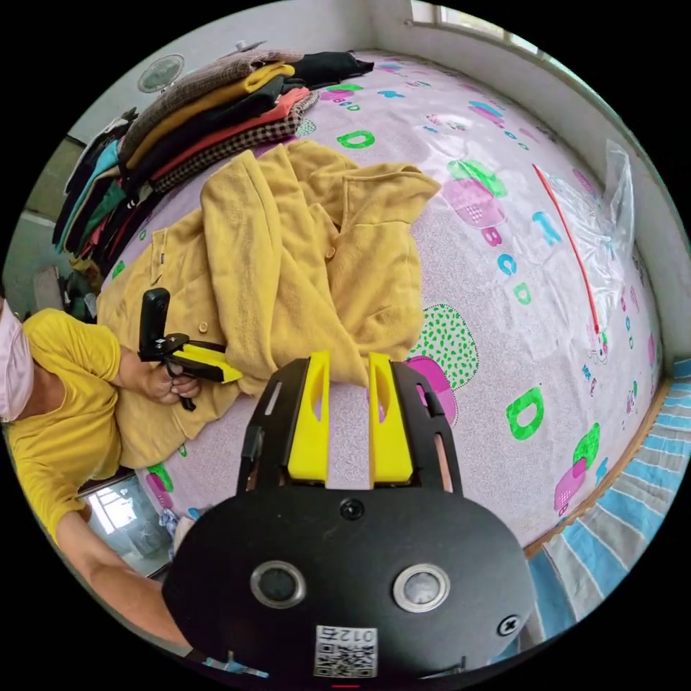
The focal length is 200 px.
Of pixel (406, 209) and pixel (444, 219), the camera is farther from pixel (444, 219).
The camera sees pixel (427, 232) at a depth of 15.1 inches.
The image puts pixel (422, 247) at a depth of 15.1 inches.
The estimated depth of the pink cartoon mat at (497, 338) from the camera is 13.9 inches.
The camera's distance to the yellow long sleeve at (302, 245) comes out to 14.2 inches.
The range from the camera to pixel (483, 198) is 14.5 inches.
